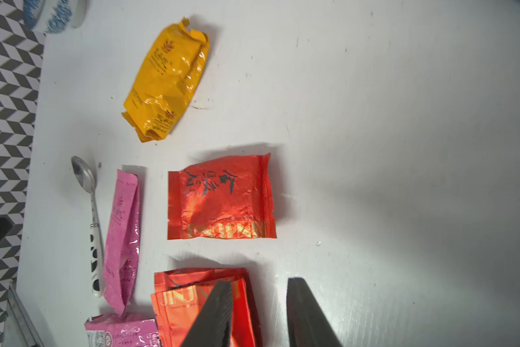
Q1. To put the long pink sachet seen at (123,235) dead centre, is aiming the camera a bit more to the right the correct fix?
A. no
B. yes
A1. A

Q2. Swinging the camera right or left: which one points it more away from the long pink sachet seen at (123,235)?
A. right
B. left
A2. A

